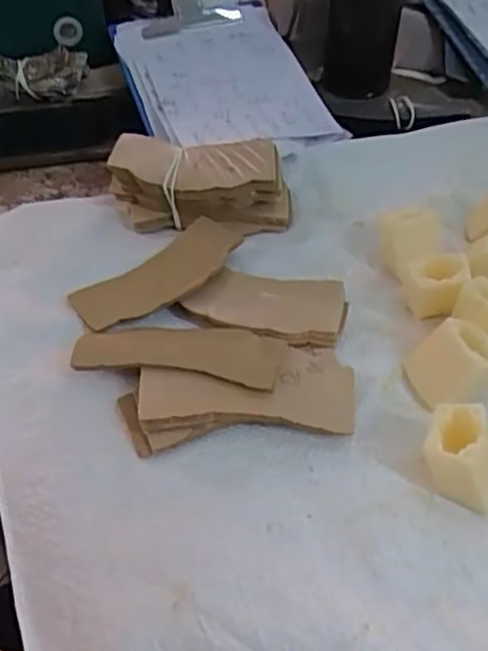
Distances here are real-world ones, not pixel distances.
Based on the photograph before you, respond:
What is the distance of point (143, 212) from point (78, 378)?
147mm

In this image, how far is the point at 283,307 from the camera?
39.4 centimetres

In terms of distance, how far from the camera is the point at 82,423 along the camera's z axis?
348 millimetres

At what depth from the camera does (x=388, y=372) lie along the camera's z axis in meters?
0.378

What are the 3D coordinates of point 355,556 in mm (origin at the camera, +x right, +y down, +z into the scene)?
(51, 105, 299)

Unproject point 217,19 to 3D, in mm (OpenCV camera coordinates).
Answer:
(-25, -286, 607)

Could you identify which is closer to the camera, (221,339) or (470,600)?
(470,600)

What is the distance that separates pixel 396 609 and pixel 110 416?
16.9 cm

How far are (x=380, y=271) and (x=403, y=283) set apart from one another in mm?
31

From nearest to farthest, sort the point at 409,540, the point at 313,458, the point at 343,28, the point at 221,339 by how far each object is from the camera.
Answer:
the point at 409,540 < the point at 313,458 < the point at 221,339 < the point at 343,28

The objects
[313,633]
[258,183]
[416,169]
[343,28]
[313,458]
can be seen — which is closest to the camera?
[313,633]

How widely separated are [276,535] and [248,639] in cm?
4.9

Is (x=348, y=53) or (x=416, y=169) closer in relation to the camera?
(x=416, y=169)

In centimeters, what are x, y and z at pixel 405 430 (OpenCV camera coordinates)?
(8.6, 5.6, 34.7)

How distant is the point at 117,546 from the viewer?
0.300 meters

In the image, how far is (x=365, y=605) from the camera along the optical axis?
0.282 meters

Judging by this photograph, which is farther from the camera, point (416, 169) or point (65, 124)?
point (65, 124)

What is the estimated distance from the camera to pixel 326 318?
0.389 metres

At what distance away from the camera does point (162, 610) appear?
28.0 centimetres

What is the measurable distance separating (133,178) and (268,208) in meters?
0.095

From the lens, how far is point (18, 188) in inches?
19.37

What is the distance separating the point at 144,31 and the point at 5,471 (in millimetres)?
414

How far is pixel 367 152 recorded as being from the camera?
0.525 meters
